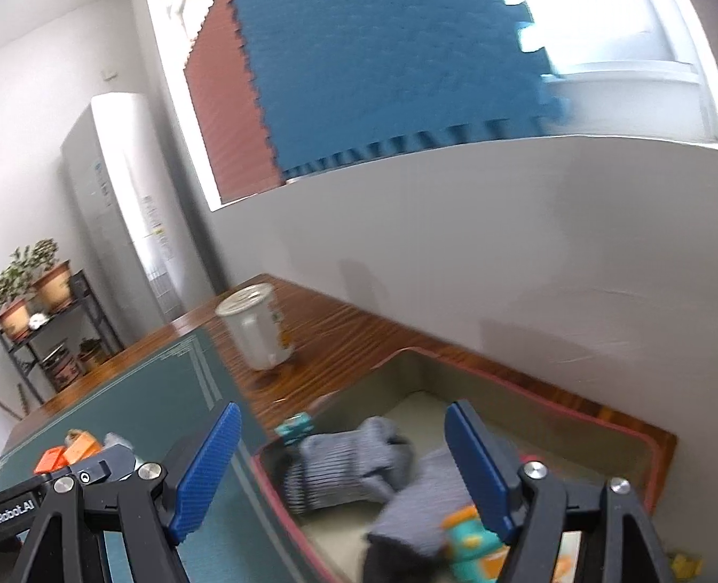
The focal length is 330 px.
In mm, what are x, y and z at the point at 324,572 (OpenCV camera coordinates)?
(-16, 147, 125)

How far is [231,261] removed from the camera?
1.27 metres

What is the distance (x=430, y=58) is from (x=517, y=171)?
152 millimetres

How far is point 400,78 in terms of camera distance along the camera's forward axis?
30.3cm

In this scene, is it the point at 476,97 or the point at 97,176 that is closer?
the point at 476,97

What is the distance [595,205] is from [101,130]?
63.31 inches

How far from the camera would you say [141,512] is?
49 mm

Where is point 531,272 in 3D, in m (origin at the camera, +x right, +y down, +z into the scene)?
(0.148, -0.019, 0.253)

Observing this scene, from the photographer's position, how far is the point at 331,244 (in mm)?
527

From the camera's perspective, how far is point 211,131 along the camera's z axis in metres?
0.88

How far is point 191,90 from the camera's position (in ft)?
2.84

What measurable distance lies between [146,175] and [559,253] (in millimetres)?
1541

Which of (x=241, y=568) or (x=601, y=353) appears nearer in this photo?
(x=241, y=568)

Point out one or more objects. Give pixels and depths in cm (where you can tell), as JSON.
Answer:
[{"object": "red-rimmed container", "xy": [533, 401], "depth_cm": 20.3}, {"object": "white air conditioner", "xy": [130, 208], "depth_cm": 111.6}, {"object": "plant shelf", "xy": [50, 320]}, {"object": "teal-and-orange toy", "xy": [472, 544], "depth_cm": 10.2}]

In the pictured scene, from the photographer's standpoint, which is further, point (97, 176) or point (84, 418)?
point (97, 176)

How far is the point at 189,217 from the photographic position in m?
1.43

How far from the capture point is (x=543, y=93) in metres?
0.20

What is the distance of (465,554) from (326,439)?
14.7 centimetres
